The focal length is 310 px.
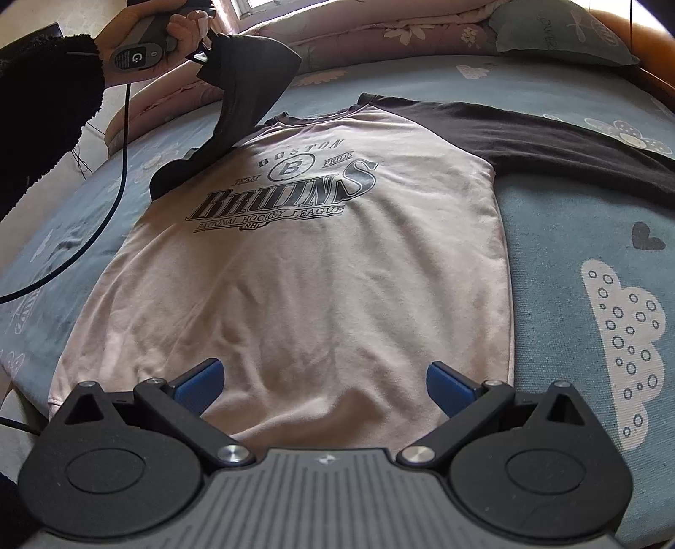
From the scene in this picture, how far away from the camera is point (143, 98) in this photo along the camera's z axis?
1.00m

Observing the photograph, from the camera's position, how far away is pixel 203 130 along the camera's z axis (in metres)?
0.66

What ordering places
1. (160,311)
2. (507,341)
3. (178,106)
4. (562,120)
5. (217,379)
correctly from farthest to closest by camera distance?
(178,106) → (562,120) → (160,311) → (507,341) → (217,379)

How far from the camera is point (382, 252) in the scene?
0.742 ft

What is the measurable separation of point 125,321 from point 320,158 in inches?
11.26

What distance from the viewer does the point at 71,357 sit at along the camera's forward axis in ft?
0.81

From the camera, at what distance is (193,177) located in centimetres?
44.0

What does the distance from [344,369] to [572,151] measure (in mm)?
328

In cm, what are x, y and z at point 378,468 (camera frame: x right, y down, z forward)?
(1.0, 3.4, 5.2)

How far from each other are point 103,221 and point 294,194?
42.4 cm

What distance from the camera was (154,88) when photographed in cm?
96.7

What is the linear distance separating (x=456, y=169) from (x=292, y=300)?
190 mm

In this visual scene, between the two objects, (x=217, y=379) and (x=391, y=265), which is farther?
(x=391, y=265)

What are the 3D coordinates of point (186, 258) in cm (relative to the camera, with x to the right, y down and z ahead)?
(-14.6, -3.3, 30.3)

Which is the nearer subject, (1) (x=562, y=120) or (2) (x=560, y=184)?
(2) (x=560, y=184)

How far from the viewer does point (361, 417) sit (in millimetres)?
156

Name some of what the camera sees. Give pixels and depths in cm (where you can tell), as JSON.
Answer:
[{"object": "cable", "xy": [110, 215]}, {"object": "pale pink sweatshirt", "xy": [303, 274], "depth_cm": 23.5}]

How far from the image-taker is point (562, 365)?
13.9 centimetres
